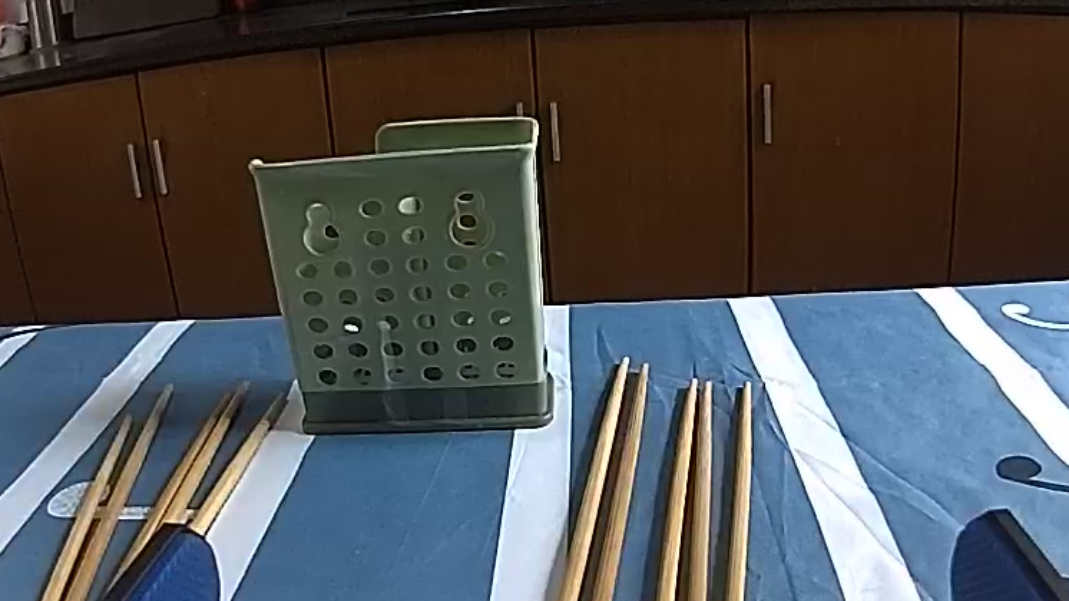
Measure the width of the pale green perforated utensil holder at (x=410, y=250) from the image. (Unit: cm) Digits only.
12.8
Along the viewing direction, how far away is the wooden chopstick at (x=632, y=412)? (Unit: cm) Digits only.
43.9
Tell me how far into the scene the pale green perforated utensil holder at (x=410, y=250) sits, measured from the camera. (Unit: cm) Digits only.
40.3
